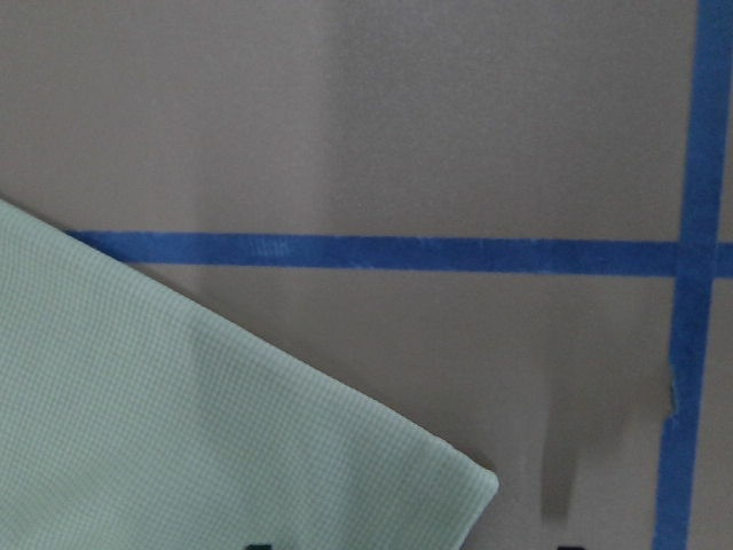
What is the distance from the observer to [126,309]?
16.4 centimetres

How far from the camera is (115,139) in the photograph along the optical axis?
6.51 inches

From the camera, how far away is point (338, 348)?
16.5 cm

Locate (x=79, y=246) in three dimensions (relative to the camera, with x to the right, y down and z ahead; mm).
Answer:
(-90, -8, 166)

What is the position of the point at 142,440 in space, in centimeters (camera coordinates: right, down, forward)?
(-7.2, 5.3, 16.8)

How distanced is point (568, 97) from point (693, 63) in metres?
0.03

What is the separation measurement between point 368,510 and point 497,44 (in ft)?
0.46

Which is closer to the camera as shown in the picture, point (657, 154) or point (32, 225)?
point (657, 154)

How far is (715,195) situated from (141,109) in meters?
0.17

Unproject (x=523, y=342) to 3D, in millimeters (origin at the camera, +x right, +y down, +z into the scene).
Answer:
(46, 20, 157)

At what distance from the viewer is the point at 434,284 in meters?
0.16

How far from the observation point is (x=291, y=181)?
0.16 m

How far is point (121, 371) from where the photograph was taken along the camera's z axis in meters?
0.17

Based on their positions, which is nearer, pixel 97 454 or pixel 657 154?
pixel 657 154

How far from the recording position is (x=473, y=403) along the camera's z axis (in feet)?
0.53

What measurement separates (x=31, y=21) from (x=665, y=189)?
0.20 m

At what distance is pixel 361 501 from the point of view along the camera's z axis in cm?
16.1

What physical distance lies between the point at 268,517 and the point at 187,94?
0.13m

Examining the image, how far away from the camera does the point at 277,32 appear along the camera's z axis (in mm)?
155

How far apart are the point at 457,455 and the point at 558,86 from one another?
109 millimetres

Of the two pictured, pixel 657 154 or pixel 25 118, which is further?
pixel 25 118
